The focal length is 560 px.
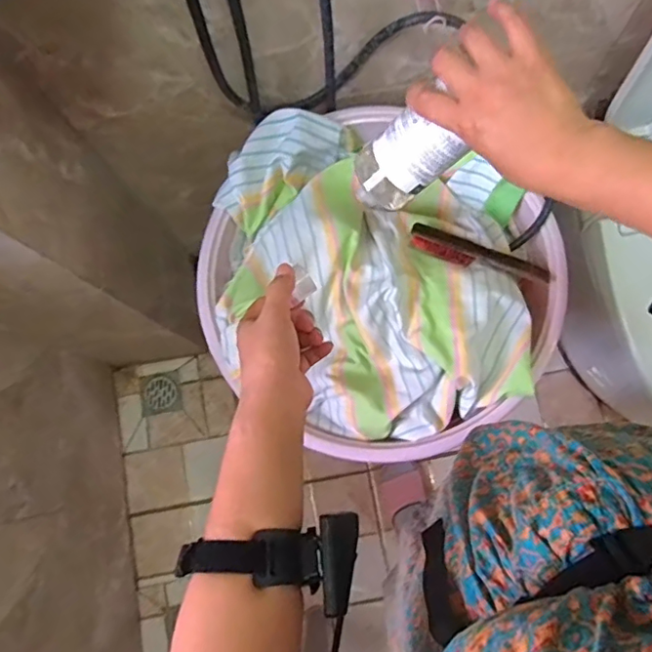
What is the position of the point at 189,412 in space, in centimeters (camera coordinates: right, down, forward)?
(-34.1, 22.0, 143.2)

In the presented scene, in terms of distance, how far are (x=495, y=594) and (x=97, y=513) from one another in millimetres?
1096

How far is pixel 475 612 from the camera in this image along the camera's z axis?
35.5cm

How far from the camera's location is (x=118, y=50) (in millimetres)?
780

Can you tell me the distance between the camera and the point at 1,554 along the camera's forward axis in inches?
36.23

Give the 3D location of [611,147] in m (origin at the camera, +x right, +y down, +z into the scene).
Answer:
(0.190, -0.118, 0.363)

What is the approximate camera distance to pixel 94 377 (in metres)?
1.387

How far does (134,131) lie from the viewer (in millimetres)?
964

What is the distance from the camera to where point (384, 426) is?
747mm

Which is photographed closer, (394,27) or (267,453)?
(267,453)

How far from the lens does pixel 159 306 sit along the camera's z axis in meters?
1.160

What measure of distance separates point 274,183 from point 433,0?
1.080ft

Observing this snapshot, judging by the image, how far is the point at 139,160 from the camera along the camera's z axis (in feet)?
3.450

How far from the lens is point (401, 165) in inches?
19.11

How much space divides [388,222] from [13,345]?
2.400ft

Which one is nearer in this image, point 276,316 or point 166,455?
point 276,316

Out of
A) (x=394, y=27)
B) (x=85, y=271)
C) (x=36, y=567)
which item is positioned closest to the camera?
(x=394, y=27)

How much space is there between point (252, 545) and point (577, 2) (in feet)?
2.887

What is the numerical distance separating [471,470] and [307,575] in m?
0.174

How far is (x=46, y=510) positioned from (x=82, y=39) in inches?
31.35

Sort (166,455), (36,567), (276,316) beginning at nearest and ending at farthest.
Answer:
(276,316) → (36,567) → (166,455)

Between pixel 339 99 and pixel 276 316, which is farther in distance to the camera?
pixel 339 99

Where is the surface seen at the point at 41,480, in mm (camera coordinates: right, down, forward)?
(-519, 285, 1055)
